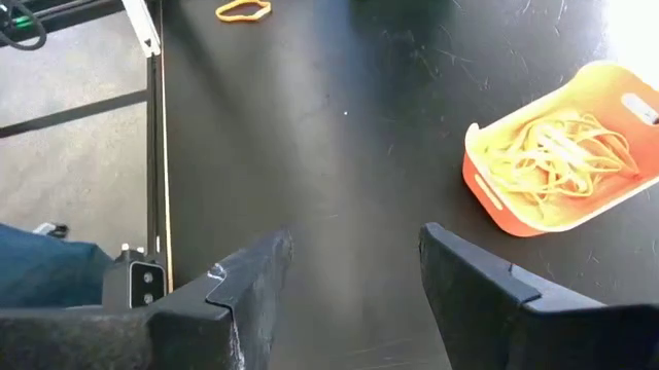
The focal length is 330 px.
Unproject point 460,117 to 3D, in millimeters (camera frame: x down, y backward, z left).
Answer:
(-68, -342, -138)

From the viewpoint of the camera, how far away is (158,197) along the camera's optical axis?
0.361 meters

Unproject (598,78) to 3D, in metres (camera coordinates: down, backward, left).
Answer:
(-0.091, -0.284, -0.234)

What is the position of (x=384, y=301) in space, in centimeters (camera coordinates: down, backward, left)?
(10.1, -28.6, -5.0)

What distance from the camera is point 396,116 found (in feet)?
1.158

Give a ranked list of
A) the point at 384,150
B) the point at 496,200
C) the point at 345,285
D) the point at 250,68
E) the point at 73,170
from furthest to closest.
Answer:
the point at 73,170 → the point at 250,68 → the point at 384,150 → the point at 345,285 → the point at 496,200

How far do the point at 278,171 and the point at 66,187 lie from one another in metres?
1.531

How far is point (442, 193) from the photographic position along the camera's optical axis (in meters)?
0.314

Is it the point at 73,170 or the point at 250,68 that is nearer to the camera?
the point at 250,68

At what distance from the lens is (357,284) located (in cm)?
29.5

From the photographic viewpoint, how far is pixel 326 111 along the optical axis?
369mm

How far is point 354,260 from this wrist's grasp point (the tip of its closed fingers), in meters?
0.201

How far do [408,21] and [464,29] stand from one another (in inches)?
2.62

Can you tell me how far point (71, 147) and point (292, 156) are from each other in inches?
64.56

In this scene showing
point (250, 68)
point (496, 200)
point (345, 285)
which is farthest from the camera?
point (250, 68)

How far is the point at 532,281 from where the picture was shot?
2.61 inches

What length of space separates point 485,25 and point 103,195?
1.520 meters

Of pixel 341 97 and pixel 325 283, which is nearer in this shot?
pixel 325 283

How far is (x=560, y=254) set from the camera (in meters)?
0.279

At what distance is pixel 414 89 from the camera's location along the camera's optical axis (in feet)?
1.190

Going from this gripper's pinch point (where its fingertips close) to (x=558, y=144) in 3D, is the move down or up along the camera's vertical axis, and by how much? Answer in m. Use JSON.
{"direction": "up", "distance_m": 0.054}

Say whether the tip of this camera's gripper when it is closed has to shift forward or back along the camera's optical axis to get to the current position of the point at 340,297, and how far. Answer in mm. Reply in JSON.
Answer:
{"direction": "forward", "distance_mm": 184}

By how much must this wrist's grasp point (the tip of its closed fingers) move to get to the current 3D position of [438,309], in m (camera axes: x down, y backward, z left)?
(0.016, 0.019, -0.020)

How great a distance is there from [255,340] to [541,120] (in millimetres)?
329

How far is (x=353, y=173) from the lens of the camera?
33.6cm

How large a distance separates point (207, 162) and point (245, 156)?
0.044 m

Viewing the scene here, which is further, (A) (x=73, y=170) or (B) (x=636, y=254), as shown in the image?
(A) (x=73, y=170)
